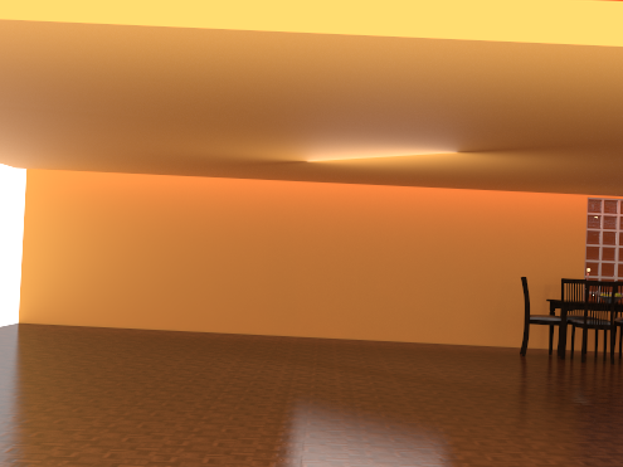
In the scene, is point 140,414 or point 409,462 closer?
point 409,462

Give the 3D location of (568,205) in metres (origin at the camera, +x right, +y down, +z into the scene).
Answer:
(2.87, -0.31, 12.51)

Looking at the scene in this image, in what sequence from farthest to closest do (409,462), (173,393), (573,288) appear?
1. (573,288)
2. (173,393)
3. (409,462)

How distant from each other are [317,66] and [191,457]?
1774mm

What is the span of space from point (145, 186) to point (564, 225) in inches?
186

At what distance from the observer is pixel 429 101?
5.75 m

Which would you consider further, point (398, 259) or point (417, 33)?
point (398, 259)

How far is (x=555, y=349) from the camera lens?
12.5 m

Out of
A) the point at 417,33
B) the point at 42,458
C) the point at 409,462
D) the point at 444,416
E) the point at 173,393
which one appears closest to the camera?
the point at 417,33

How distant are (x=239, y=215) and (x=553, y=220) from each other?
3512 mm

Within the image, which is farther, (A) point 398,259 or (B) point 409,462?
(A) point 398,259

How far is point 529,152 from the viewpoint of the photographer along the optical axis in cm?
806

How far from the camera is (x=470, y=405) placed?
7.03 m

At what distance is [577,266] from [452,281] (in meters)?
1.40

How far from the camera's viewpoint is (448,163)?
913 cm

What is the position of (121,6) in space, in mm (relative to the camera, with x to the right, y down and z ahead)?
(-710, -846, 4165)

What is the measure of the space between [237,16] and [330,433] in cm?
236

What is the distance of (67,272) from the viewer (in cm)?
1256

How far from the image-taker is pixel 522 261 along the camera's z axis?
12501 mm

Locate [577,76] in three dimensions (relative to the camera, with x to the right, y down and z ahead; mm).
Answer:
(1142, -677, 4808)

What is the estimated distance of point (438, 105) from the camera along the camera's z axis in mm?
5869

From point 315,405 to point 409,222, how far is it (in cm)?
608

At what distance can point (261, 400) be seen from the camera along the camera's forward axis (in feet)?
22.2
